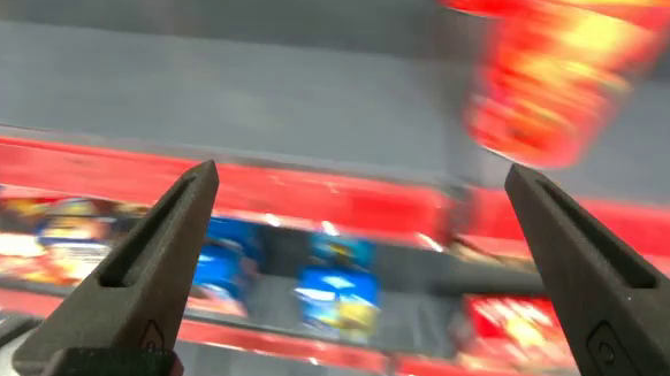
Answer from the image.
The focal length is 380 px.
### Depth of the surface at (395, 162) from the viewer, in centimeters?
26.1

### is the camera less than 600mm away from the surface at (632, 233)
Yes

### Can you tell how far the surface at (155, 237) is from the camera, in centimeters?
8.9

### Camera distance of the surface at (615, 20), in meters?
0.199

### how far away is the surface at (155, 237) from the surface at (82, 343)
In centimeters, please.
3.0

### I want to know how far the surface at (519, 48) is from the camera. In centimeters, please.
21.9

